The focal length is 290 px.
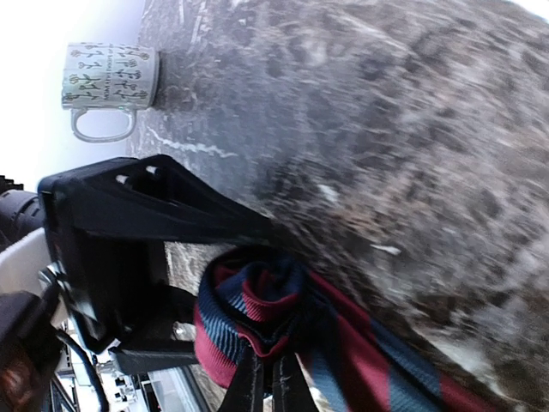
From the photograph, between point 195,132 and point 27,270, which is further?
point 195,132

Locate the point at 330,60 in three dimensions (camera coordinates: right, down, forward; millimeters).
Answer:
(23, -52, 94)

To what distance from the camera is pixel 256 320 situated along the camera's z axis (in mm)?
86

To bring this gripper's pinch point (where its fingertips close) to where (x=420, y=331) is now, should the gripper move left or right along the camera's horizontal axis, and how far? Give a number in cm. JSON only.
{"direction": "right", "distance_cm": 4.4}

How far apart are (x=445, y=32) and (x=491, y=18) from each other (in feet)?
0.045

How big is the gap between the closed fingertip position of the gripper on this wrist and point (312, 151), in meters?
0.075

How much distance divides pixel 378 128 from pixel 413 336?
0.063 m

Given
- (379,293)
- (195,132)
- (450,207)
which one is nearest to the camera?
(450,207)

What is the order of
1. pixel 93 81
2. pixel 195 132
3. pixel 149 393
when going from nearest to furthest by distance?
pixel 195 132
pixel 93 81
pixel 149 393

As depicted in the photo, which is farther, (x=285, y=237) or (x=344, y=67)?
(x=285, y=237)

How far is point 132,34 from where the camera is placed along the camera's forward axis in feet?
1.772

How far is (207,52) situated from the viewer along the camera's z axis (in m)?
0.189

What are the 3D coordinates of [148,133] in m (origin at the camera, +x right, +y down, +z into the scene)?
(-0.160, -0.100, 0.370)

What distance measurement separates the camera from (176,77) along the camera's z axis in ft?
0.841

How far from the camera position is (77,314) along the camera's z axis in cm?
12.3

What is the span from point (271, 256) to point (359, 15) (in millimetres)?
95

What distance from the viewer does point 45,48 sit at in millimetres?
454

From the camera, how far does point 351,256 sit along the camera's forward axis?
0.094m

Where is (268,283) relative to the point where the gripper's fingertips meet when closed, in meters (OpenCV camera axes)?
(0.000, -0.025, 0.006)

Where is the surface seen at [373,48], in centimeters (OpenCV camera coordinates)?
(3.3, -4.9, 7.9)

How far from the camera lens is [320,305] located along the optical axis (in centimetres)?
9.3

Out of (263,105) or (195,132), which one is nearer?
(263,105)

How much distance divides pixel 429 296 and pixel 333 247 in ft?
0.129

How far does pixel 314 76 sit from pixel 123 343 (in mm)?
149

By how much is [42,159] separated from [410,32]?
2.533 ft

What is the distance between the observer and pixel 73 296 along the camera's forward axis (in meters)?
0.115

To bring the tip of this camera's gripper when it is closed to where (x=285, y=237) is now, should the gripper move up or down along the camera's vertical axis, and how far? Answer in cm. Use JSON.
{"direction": "up", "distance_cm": 3.9}
